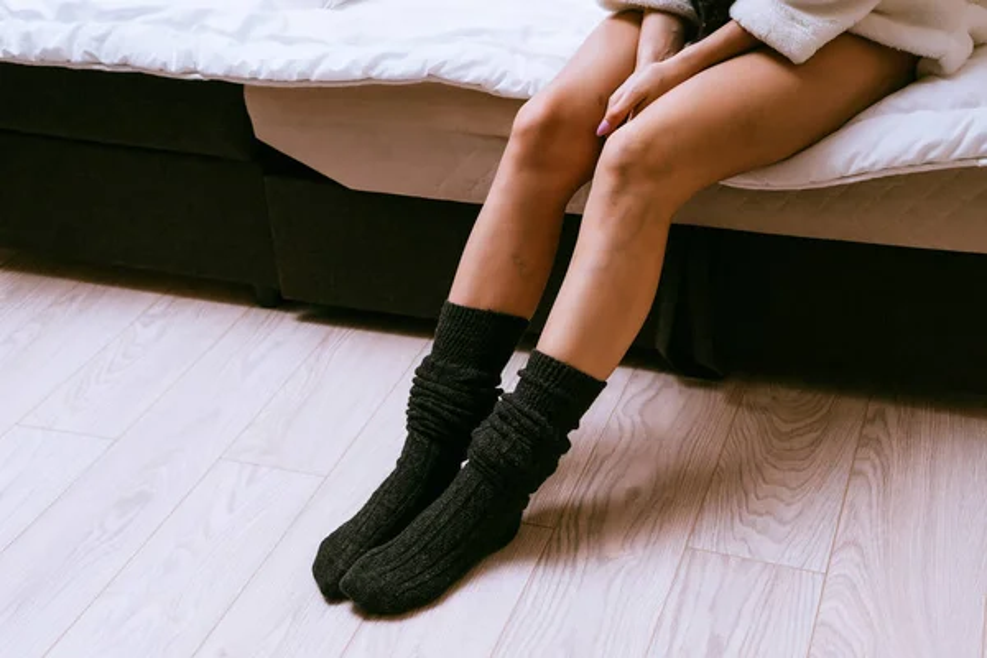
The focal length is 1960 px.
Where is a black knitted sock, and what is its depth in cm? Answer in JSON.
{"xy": [428, 431], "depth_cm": 229.4}
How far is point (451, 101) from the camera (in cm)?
250.8
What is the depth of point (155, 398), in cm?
260.7
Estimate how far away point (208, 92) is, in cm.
266.8
